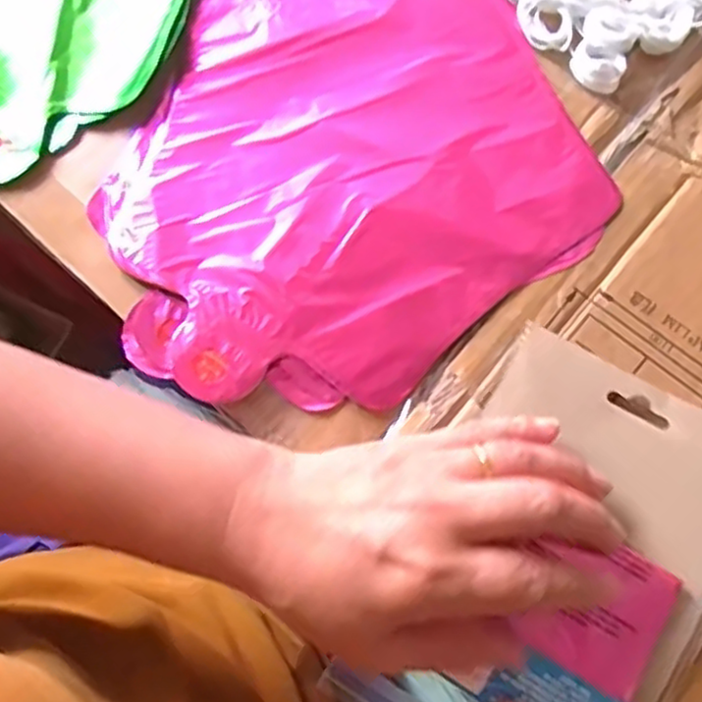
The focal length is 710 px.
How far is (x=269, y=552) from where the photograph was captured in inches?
10.15

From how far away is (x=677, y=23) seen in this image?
368 millimetres

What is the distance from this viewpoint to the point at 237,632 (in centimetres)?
36.2

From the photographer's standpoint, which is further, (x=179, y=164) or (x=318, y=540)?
(x=179, y=164)

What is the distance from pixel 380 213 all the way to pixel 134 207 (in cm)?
12.2

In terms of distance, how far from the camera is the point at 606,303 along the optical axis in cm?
32.9

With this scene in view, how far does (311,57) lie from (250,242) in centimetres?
11.3

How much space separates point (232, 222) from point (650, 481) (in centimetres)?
22.4

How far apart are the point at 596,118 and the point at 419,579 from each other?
25.3 cm

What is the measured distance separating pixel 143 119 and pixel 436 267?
0.172 m

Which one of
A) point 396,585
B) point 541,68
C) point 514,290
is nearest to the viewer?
point 396,585

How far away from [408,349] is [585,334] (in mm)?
83

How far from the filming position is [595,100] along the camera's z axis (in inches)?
14.29

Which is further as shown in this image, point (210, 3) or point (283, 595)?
point (210, 3)

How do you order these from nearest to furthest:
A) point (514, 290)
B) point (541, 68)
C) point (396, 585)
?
point (396, 585) < point (514, 290) < point (541, 68)

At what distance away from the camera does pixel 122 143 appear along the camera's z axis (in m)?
0.367

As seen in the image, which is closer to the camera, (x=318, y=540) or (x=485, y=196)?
(x=318, y=540)

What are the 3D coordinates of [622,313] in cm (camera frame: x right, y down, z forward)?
(12.7, -1.7, 32.7)

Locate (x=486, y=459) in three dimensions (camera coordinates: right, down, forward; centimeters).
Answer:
(5.1, 4.1, 26.8)

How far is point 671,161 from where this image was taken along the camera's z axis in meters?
0.349

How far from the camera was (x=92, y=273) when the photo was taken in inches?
13.64

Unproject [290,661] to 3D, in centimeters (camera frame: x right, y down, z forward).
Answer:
(-3.1, 15.8, 36.8)

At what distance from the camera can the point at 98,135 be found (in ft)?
1.216
